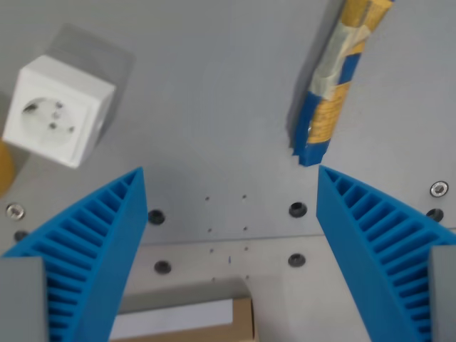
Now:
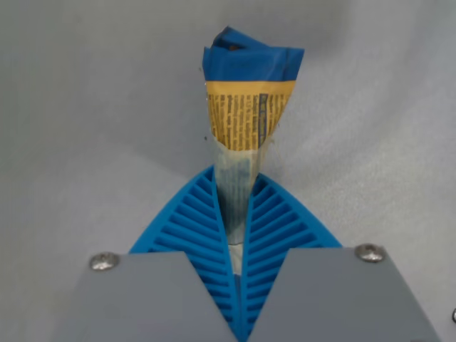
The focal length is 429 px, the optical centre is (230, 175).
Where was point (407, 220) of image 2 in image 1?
[430, 119]
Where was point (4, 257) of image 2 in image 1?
[193, 70]
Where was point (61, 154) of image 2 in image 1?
[260, 15]
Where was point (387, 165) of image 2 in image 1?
[433, 81]
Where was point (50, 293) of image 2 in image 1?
[208, 103]
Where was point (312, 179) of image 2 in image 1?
[390, 77]
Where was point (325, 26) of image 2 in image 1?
out of view
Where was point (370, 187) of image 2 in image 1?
[419, 92]
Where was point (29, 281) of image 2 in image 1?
[200, 92]
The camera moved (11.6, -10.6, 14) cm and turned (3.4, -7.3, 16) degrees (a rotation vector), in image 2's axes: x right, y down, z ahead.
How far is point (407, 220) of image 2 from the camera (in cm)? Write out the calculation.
Match in image 1: (430, 119)
Lens distortion: small
With the camera's turn undone = (430, 119) rotated by (-3.4, 7.3, -16) degrees = (476, 78)
Parallax in y = 78 - 220 = -142 px
Pixels from centre = 78 - 175 = -97 px
Depth = (focal length × move down - pixels from centre × move ahead) / parallax = (429 × (-10.6) - (-97) × 14) / (-142) = (-4547.4 - (-1358)) / (-142) = -3189.4 / (-142) = 22.5 cm
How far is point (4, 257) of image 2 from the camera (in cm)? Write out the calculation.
Match in image 1: (193, 70)
Lens distortion: small
With the camera's turn undone = (193, 70) rotated by (-3.4, 7.3, -16) degrees = (224, 103)
Parallax in x = 224 - 4 = 220 px
Pixels from centre = 224 - 230 = -6 px
Depth = (focal length × move right - pixels from centre × move ahead) / parallax = (429 × 11.6 - (-6) × 14) / 220 = (4976.4 - (-84)) / 220 = 5060.4 / 220 = 23.0 cm
